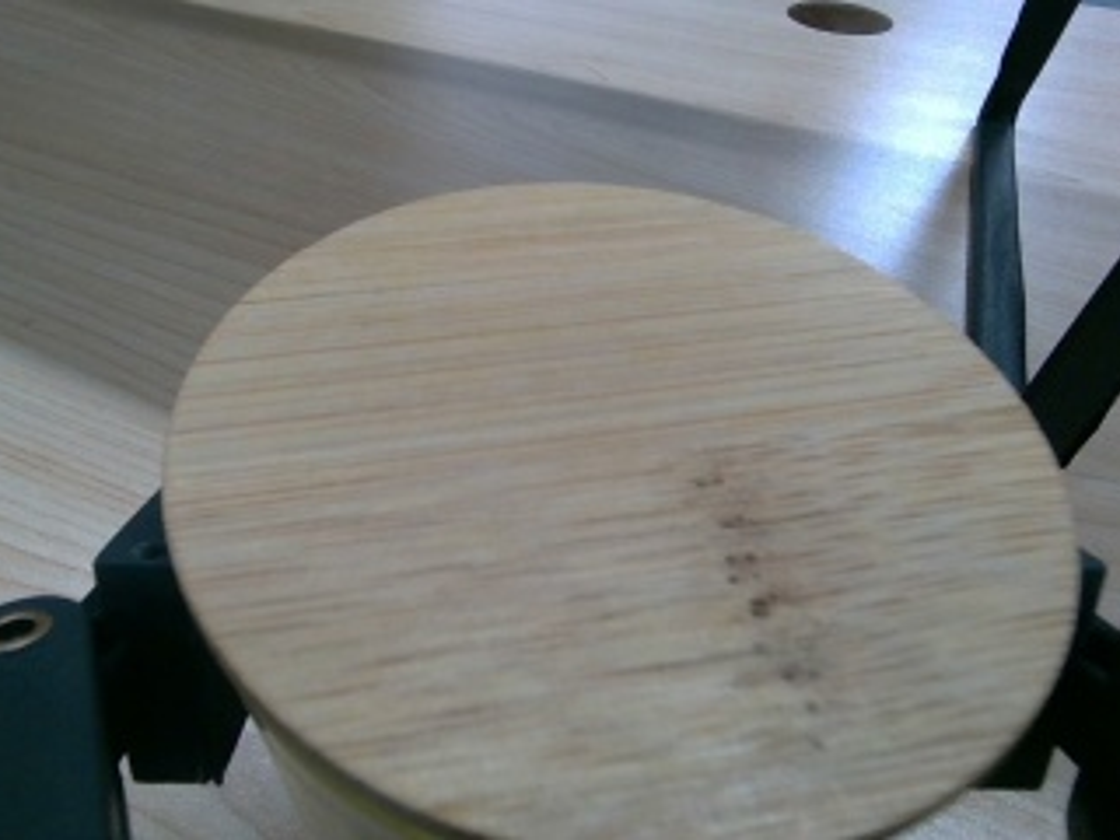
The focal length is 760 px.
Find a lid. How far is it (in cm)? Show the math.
Pixel: (621, 509)
Edges: (166, 512), (1069, 512)
Span in the image = 1069 − 166 = 903 px
Real span ≈ 6.1 cm
Distance = focal length × real span ÷ span in the image = 760 × 6.1 ÷ 903 = 5.1 cm
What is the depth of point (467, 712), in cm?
4.2
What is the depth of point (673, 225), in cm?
7.3
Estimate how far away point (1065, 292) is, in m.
0.21
